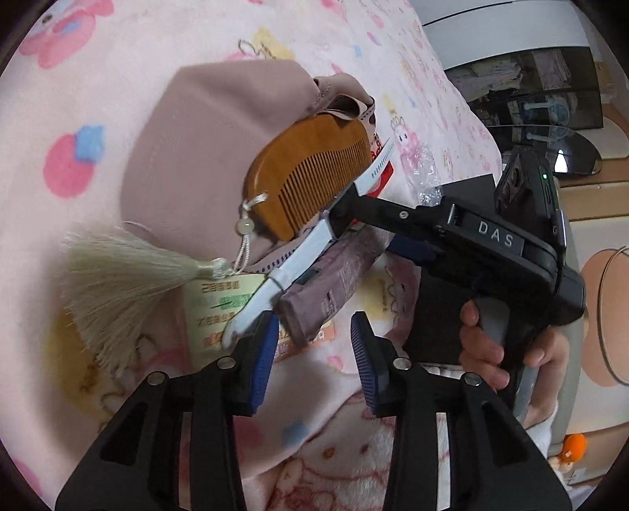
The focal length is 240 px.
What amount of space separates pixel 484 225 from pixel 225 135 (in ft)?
0.404

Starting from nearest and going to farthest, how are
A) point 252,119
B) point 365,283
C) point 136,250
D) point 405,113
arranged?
point 136,250 → point 252,119 → point 365,283 → point 405,113

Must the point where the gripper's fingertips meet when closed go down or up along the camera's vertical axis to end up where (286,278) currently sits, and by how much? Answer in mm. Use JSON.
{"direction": "up", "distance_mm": 25}

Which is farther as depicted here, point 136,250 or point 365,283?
point 365,283

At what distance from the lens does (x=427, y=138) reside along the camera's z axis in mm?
307

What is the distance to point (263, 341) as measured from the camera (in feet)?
0.297

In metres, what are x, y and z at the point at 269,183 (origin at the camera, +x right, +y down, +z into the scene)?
(-0.019, -0.032, 0.099)

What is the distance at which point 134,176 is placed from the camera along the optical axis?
6.5 centimetres

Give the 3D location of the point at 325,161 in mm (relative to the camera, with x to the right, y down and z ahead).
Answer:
(7, -52, 123)

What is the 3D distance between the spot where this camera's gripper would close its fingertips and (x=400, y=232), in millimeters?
71

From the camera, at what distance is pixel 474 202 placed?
24.4 cm

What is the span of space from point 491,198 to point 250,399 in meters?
0.310

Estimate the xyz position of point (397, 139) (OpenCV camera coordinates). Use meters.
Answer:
(0.093, -0.128, 0.231)

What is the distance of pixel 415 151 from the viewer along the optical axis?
0.264 meters

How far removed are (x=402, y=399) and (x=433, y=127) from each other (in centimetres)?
43.2

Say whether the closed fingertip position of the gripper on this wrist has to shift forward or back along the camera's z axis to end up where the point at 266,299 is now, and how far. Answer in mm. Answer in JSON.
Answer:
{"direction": "back", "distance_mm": 23}

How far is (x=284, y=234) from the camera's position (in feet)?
0.354

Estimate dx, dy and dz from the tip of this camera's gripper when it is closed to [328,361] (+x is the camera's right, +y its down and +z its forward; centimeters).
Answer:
(1.0, 2.8, 0.7)

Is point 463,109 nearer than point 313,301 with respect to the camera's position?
No

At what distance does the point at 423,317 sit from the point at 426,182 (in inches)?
6.65

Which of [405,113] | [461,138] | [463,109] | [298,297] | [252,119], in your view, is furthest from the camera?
[463,109]

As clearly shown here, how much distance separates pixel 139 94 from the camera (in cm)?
6.1

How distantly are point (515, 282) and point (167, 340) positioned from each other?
17.5 cm

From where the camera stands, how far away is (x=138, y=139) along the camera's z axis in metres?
0.065

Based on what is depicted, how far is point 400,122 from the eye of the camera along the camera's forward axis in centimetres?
24.0

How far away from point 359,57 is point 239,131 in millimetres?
199

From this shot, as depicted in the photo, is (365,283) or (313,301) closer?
(313,301)
